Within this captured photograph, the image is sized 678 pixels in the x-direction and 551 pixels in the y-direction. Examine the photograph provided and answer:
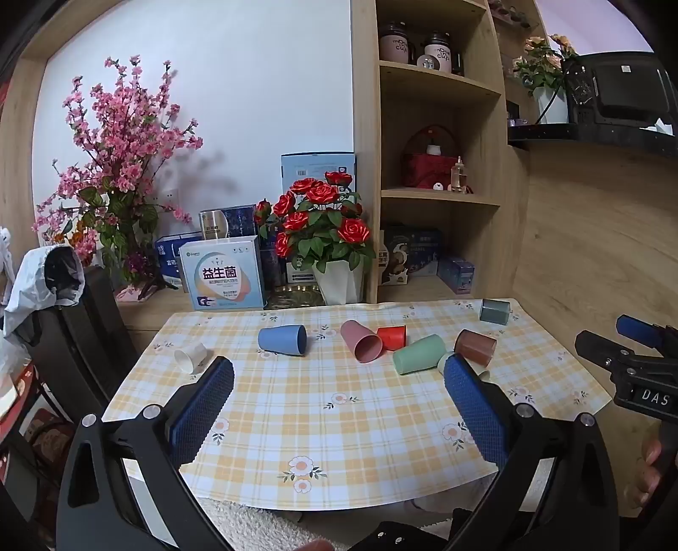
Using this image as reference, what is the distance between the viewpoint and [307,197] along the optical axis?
0.619 meters

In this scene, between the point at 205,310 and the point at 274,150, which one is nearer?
the point at 205,310

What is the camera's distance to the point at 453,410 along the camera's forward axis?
42.6cm

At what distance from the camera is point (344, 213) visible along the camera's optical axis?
65.3 cm

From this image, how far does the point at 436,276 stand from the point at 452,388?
1.067m

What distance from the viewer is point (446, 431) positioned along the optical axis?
383mm

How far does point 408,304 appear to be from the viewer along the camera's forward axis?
2.626 ft

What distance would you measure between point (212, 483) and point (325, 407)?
26.1 cm

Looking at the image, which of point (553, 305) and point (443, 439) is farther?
point (553, 305)

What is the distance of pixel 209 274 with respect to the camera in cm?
80.1

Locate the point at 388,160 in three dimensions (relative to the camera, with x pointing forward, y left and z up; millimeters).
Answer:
(930, -200, 475)

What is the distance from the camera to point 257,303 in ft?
2.833

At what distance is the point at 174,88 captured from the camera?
2.433ft

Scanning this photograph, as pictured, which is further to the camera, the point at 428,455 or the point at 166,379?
the point at 166,379

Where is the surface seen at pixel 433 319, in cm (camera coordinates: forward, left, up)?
(73.3, -28.5, -11.3)

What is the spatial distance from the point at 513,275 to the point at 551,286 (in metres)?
0.191

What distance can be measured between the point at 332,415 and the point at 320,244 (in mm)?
388

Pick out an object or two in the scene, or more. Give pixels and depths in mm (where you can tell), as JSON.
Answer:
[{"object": "blue cup", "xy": [283, 339], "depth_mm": 575}, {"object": "white cloth", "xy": [47, 280]}]
